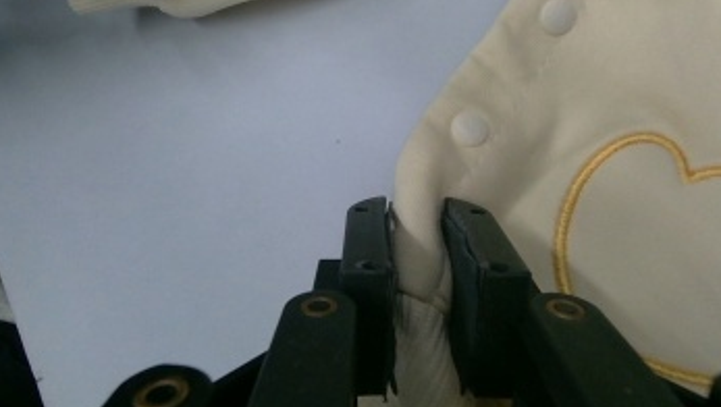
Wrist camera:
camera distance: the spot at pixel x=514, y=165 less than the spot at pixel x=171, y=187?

Yes

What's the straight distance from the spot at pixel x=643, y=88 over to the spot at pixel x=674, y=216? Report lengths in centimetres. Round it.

3

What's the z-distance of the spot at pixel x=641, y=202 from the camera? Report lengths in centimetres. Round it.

9

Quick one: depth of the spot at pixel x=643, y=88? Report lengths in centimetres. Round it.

10

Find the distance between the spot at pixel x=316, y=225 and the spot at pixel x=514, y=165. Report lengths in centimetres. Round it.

7

